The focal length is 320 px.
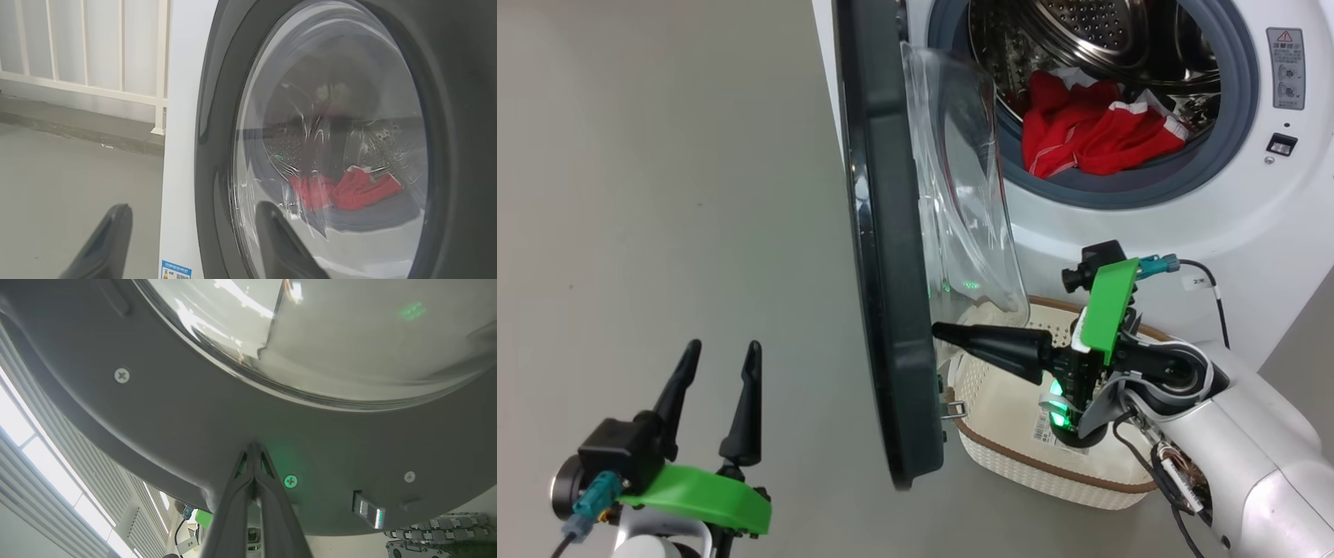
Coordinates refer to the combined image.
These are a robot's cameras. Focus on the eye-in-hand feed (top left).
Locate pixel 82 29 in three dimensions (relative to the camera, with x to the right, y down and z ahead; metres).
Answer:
(-0.613, -0.416, 1.119)

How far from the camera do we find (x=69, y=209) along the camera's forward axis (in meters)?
0.90

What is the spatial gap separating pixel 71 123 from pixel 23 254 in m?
0.72

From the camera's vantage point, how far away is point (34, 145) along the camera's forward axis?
4.162 ft

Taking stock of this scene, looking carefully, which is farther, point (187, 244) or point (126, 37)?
point (126, 37)

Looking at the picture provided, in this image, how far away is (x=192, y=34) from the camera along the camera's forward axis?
1.501 feet

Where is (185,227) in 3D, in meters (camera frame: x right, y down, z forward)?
(-0.116, 0.165, 0.575)

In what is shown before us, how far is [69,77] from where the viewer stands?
1.22 metres

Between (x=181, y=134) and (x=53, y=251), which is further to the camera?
(x=53, y=251)

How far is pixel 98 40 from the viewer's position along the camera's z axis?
1145mm

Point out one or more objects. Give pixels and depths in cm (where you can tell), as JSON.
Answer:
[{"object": "white railing", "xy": [82, 11], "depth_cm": 108.3}, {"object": "door glass", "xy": [341, 187]}]

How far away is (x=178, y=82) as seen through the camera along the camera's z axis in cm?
48.5

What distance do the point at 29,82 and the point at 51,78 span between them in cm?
10.7

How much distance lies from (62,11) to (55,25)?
65mm

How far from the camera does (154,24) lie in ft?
3.62

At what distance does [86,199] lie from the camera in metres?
0.96

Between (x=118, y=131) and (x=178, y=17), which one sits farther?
(x=118, y=131)

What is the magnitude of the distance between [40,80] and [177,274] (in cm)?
106.8
